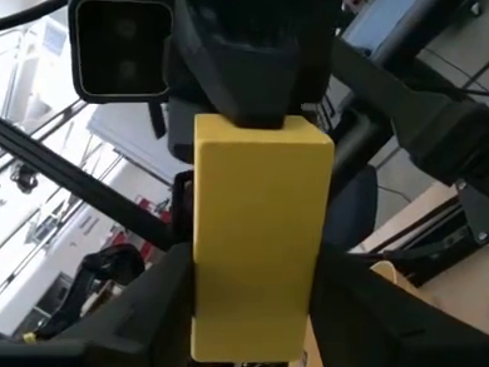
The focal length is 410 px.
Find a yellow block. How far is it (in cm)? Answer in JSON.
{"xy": [265, 168], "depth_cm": 8.6}
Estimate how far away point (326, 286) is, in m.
0.088
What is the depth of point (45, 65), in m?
3.671
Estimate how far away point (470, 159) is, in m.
0.427
